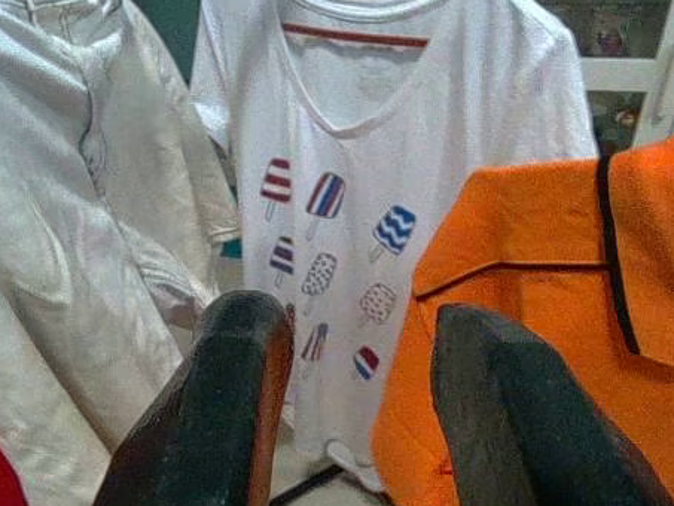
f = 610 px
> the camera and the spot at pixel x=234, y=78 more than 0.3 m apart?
yes
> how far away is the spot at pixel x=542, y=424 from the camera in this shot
roughly 0.067 m
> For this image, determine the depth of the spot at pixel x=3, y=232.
roughly 0.363 m
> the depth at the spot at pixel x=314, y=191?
roughly 0.652 m
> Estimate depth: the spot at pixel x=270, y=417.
roughly 0.077 m
